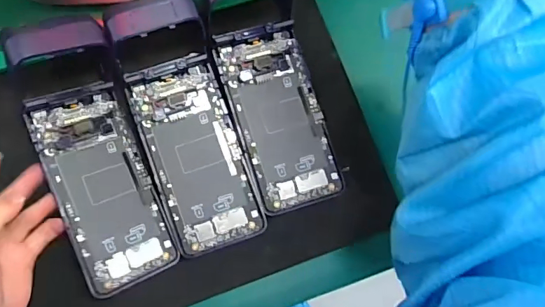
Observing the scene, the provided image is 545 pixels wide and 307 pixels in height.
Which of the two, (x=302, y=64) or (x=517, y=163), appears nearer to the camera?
(x=517, y=163)

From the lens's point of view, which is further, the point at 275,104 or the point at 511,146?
the point at 275,104

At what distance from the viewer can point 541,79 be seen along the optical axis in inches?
12.12

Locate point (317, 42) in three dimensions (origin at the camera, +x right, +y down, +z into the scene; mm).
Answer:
(40, -108, 439)

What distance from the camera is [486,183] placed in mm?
326

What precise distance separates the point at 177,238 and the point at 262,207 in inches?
3.10

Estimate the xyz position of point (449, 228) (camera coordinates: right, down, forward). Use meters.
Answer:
(0.114, 0.050, 0.322)

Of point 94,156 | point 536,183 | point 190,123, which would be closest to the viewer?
point 536,183

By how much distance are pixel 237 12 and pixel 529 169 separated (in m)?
0.265

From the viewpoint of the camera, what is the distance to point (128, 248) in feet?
1.103

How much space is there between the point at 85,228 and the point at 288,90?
0.216 metres

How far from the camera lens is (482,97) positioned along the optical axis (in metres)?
0.316

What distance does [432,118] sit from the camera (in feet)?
1.062

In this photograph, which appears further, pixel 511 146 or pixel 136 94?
pixel 136 94

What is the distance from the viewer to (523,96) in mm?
304

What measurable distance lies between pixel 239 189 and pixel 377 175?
0.134 meters

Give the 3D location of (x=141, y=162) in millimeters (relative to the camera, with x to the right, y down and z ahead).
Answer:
(-114, 8, 364)

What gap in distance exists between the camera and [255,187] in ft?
1.274

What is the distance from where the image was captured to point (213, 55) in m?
0.392

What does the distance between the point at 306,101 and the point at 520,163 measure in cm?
16.7

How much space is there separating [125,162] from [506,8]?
0.288 meters

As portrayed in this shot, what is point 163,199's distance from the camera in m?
0.364

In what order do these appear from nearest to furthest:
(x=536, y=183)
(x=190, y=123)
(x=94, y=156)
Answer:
(x=536, y=183)
(x=94, y=156)
(x=190, y=123)
